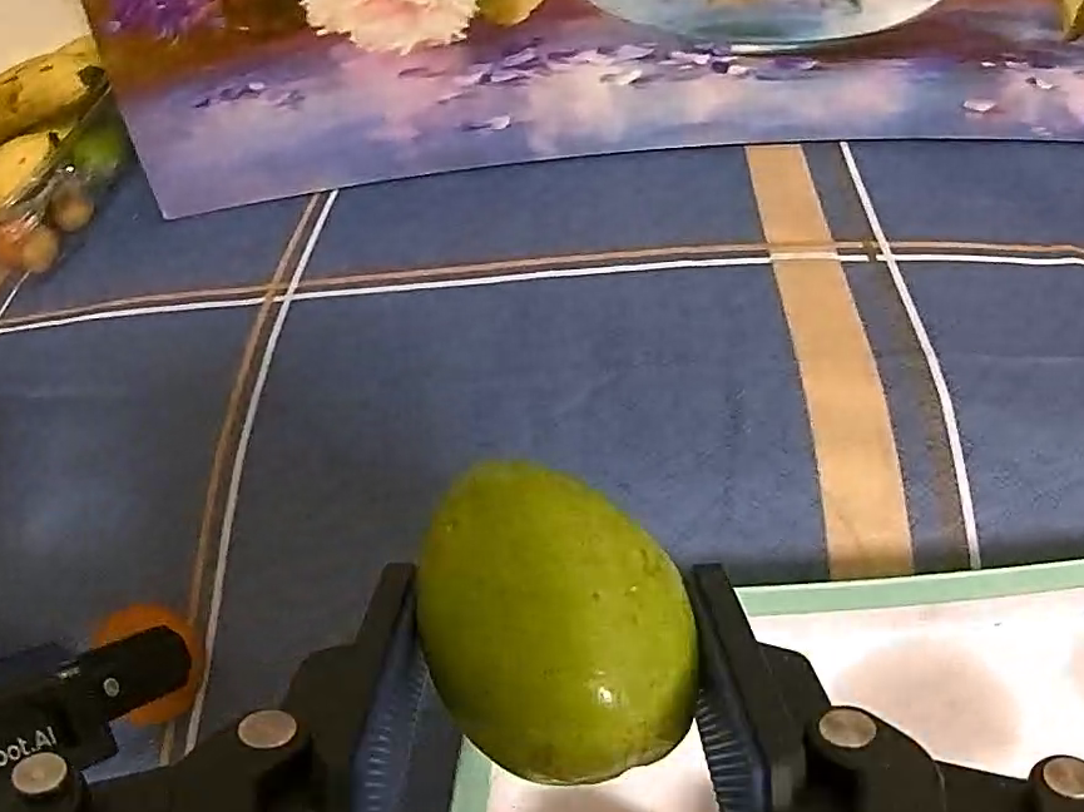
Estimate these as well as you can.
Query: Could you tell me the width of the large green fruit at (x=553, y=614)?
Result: roughly 3.9 centimeters
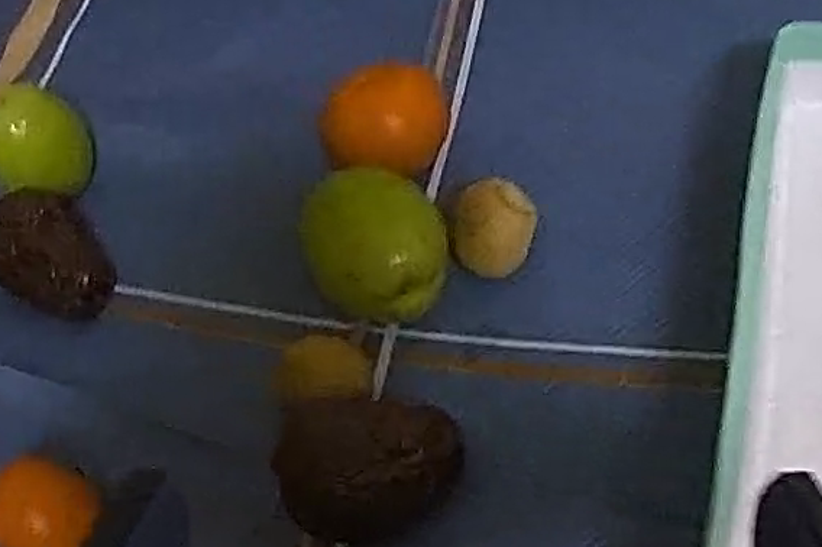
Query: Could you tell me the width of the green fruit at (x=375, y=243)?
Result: roughly 3.8 centimeters
